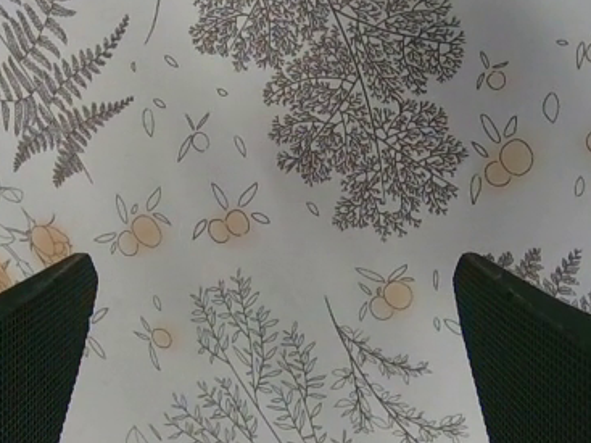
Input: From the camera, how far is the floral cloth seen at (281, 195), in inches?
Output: Approx. 8.6 inches
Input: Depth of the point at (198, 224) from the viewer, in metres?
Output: Approx. 0.230 metres
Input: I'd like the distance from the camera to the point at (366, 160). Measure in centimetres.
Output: Approx. 20.8 centimetres
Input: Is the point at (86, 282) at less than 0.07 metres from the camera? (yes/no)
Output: No
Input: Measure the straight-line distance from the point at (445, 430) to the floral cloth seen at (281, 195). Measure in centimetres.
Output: Approx. 10.0 centimetres
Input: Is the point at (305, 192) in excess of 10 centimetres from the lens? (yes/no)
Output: Yes
